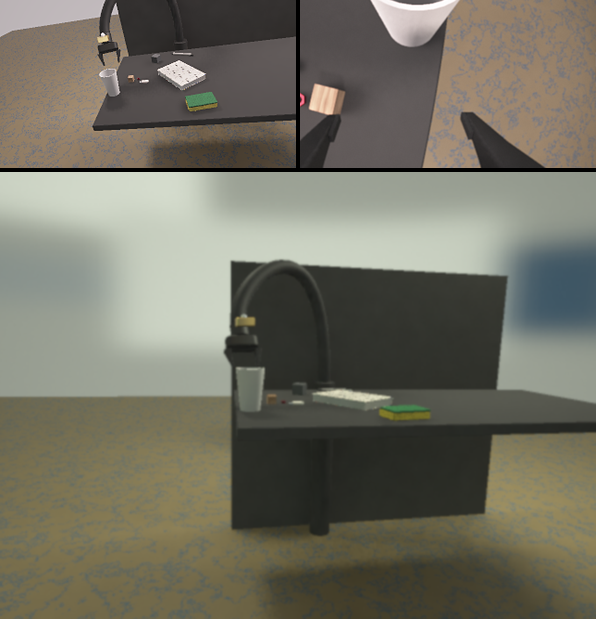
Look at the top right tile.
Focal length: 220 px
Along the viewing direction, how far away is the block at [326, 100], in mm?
about 182mm
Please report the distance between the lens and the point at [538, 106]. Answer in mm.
about 968mm
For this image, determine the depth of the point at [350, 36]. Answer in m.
about 0.218m
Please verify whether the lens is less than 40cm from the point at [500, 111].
no
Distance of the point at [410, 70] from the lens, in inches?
about 8.9in
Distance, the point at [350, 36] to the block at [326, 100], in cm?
about 7.8cm
